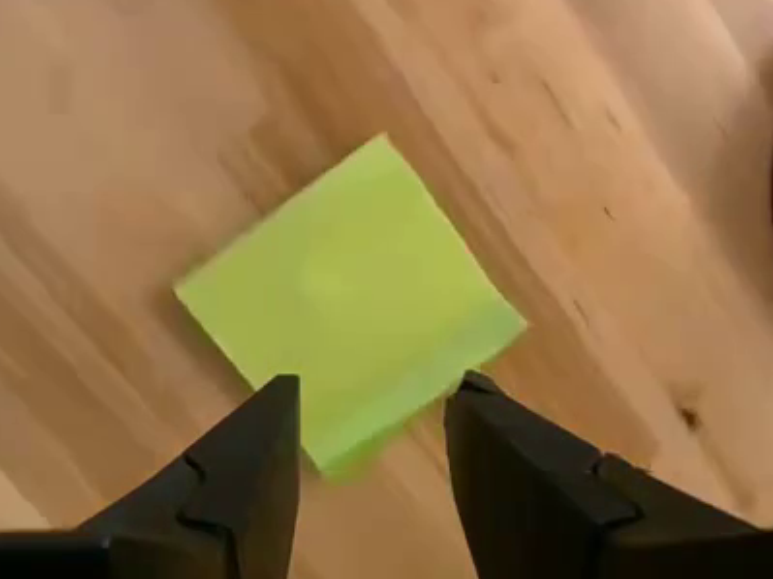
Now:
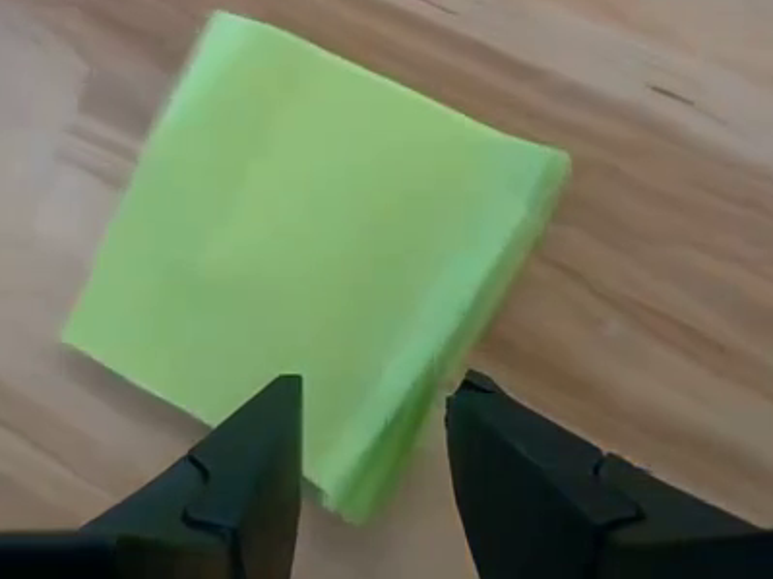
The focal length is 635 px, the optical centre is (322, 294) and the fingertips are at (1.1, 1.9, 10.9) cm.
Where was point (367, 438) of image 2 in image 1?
[369, 431]
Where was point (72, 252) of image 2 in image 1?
[198, 231]
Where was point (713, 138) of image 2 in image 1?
[587, 342]
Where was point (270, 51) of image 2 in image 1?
[402, 185]
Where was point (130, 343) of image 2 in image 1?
[225, 318]
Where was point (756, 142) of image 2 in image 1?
[604, 353]
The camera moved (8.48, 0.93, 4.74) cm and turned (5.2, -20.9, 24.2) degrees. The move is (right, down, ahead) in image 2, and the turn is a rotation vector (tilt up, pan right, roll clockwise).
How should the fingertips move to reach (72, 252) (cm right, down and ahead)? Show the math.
Match in image 1: (198, 231)
Lens distortion: small
Without the rotation = (198, 231) rotated by (-5.2, 20.9, -24.2) degrees = (423, 295)
Parallax in x = 423 - 72 = 351 px
Pixels from centre = 423 - 322 = 101 px
Depth = (focal length * move right - pixels from centre * move ahead) / parallax = (635 * 8.48 - 101 * 4.74) / 351 = (5384.8 - 478.74) / 351 = 4906.06 / 351 = 14.0 cm
Right of the camera = (x - centre x) * depth / focal length = (72 - 322) * 14.0 / 635 = -5.5 cm
Down from the camera = (y - centre y) * depth / focal length = (252 - 294) * 14.0 / 635 = -0.9 cm
Offset = (right, down, depth) - fingertips = (-5.5, -0.9, 14.0) - (1.1, 1.9, 10.9) = (-6.6, -2.8, 3.1) cm
Would closing now pinch that exact spot? no
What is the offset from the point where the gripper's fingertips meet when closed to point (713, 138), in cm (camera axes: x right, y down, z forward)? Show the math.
Match in image 1: (587, 342)
Lens distortion: small
Without the rotation = (587, 342) rotated by (-5.2, 20.9, -24.2) degrees = (928, 218)
Parallax in x = 928 - 713 = 215 px
Pixels from centre = 928 - 322 = 606 px
Depth = (focal length * move right - pixels from centre * move ahead) / parallax = (635 * 8.48 - 606 * 4.74) / 215 = (5384.8 - 2872.44) / 215 = 2512.36 / 215 = 11.7 cm
Right of the camera = (x - centre x) * depth / focal length = (713 - 322) * 11.7 / 635 = 7.2 cm
Down from the camera = (y - centre y) * depth / focal length = (138 - 294) * 11.7 / 635 = -2.9 cm
Offset = (right, down, depth) - fingertips = (7.2, -2.9, 11.7) - (1.1, 1.9, 10.9) = (6.1, -4.8, 0.8) cm
Would closing now pinch that exact spot? no
